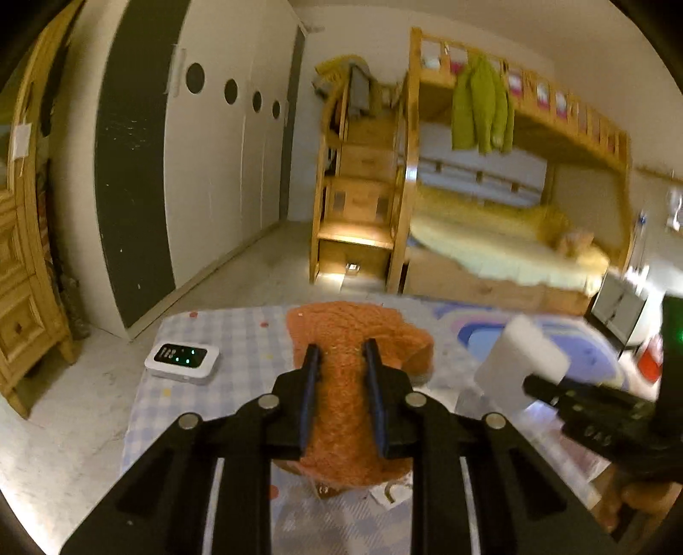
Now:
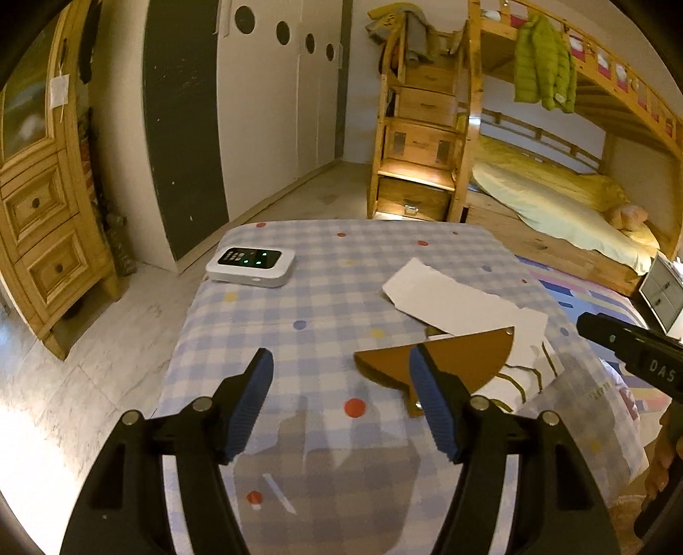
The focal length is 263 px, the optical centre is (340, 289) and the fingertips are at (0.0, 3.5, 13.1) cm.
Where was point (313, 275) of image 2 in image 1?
[236, 370]
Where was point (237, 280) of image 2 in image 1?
[171, 376]
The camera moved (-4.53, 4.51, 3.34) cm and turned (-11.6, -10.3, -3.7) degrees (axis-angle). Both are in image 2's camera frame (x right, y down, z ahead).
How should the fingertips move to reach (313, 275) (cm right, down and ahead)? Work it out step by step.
Same point in image 1: (236, 370)
Lens distortion: too large to triangulate
Depth ≈ 28.7 cm
Right of the camera = (x - centre x) · depth / focal length = (313 - 340) · 28.7 / 263 = -2.9 cm
Down from the camera = (y - centre y) · depth / focal length = (275 - 289) · 28.7 / 263 = -1.5 cm
Offset = (right, down, depth) - fingertips = (-2.9, -1.5, 28.7) - (0.0, 3.5, 13.1) = (-2.9, -5.0, 15.6) cm
Would closing now pinch that exact spot? no
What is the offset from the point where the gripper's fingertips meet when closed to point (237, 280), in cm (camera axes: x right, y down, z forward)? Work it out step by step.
Same point in image 1: (171, 376)
Lens distortion: too large to triangulate
Depth ≈ 26.3 cm
Right of the camera ≈ -10.8 cm
Down from the camera ≈ -0.9 cm
Offset = (right, down, depth) - fingertips = (-10.8, -0.9, 26.3) - (0.0, 3.5, 13.1) = (-10.8, -4.4, 13.2) cm
Would closing now pinch that exact spot? no
